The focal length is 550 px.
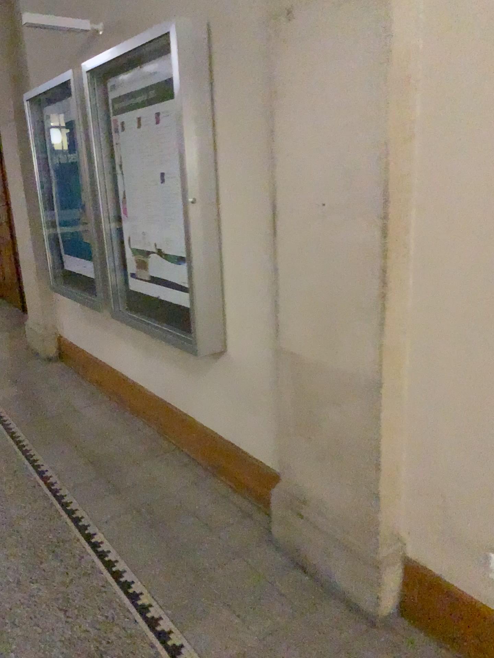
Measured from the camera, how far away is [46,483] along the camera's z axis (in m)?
2.90

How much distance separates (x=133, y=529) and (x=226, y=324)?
3.43 ft

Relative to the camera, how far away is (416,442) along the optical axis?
1.83m

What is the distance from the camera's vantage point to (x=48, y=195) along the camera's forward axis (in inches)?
170

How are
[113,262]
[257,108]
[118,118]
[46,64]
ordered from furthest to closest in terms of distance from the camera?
[46,64], [113,262], [118,118], [257,108]

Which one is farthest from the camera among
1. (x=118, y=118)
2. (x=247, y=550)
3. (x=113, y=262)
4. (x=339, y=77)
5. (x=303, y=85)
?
(x=113, y=262)

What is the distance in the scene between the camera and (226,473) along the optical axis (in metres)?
2.86

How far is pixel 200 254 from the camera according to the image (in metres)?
2.51

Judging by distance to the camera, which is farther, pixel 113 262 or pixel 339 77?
pixel 113 262

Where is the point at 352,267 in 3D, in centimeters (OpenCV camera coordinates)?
(34, -18, 176)

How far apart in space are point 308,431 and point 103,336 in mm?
2453

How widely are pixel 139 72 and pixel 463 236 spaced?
6.53 feet

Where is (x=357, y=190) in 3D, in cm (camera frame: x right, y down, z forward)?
(34, -41, 168)

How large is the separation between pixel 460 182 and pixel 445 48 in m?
0.36

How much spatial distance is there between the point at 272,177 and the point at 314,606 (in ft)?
5.40

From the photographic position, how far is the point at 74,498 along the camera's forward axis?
108 inches

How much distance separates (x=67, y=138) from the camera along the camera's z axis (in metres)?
3.82

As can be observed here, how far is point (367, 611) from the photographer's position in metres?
1.98

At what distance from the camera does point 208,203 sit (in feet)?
8.17

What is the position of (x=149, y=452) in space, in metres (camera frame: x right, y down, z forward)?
(-0.57, 0.77, 3.23)

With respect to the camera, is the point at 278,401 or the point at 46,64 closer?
the point at 278,401

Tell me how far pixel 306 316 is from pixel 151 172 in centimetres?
137

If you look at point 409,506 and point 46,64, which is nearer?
point 409,506
